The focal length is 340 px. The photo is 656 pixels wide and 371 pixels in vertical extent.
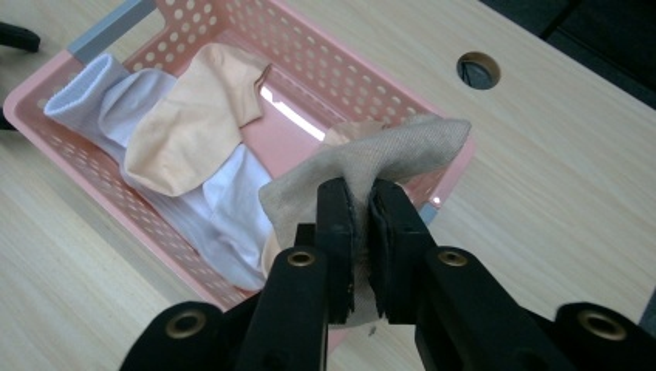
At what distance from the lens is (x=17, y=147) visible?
32.0 cm

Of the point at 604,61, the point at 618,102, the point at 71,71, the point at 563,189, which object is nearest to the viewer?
the point at 71,71

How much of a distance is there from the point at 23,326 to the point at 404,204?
0.347m

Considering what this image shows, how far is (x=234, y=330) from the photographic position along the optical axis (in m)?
0.066

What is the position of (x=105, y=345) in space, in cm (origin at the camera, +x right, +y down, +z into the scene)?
(-18.2, 13.2, 27.5)

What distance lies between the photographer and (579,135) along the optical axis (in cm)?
34.9

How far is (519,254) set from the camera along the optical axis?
0.312 meters

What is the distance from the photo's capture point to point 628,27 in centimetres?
120.0

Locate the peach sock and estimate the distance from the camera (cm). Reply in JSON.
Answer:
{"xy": [192, 122], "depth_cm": 30.9}

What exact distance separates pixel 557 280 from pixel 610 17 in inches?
55.24

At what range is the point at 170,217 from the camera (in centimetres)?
29.8

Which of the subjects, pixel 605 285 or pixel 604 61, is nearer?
pixel 605 285

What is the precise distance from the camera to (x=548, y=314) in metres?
0.298

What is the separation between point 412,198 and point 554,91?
22.0cm

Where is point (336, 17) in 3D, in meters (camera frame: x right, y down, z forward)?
(0.010, -0.189, 0.379)

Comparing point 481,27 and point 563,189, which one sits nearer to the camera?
point 563,189

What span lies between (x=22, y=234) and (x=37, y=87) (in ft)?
0.446

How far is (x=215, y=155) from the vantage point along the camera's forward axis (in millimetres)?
306
